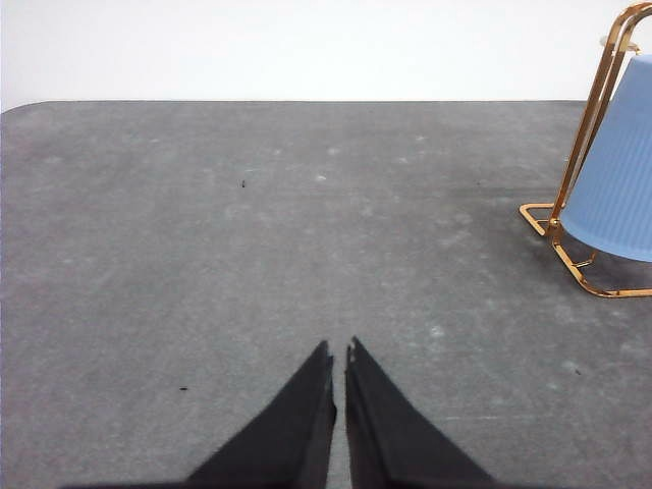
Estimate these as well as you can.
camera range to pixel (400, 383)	255 millimetres
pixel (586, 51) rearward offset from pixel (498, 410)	431 millimetres
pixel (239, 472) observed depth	70 millimetres
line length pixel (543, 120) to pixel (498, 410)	505 millimetres
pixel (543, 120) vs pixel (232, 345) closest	Pixel (232, 345)
